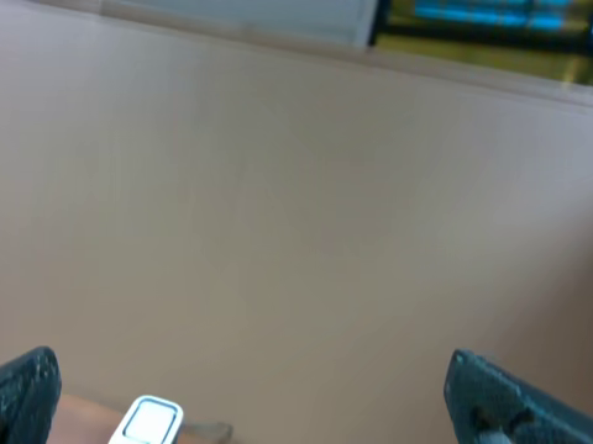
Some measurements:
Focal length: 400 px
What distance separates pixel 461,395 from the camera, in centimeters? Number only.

9.2

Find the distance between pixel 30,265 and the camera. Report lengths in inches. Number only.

30.4

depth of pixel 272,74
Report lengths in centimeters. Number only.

70.5

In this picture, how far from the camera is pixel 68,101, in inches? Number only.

29.1

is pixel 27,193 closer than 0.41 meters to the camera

Nope.

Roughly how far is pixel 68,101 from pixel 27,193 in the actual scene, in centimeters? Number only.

20.6

